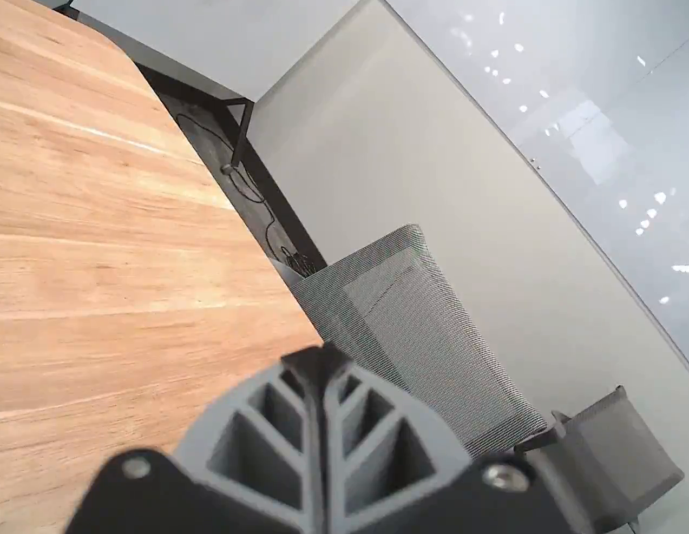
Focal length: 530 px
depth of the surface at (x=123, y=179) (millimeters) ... 665
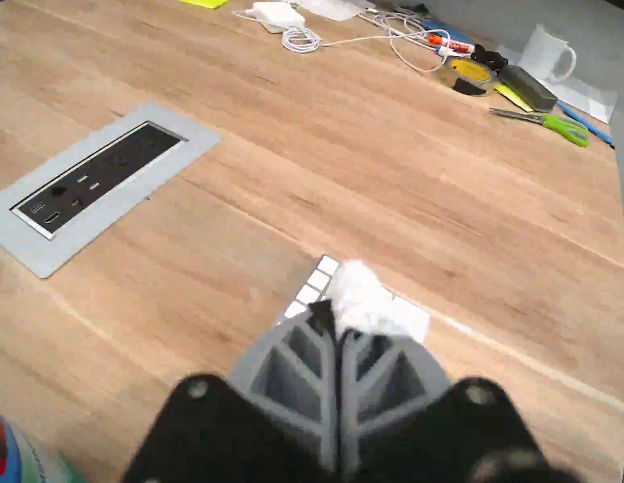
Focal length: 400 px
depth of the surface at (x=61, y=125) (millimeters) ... 437
